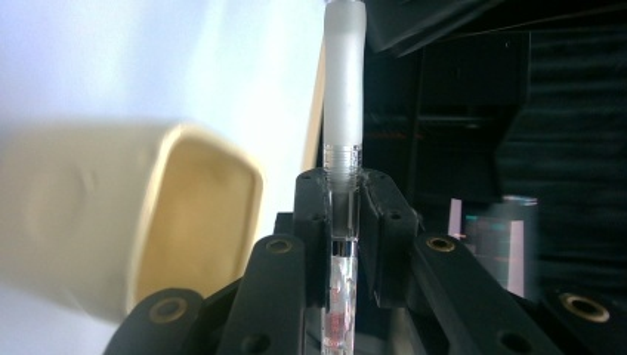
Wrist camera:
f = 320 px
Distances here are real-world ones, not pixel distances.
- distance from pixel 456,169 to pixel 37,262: 212.3 centimeters
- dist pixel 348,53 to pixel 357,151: 3.0 centimeters
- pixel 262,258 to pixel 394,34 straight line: 9.6 centimeters
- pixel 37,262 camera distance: 12.5 centimeters
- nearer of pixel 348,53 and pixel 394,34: pixel 348,53
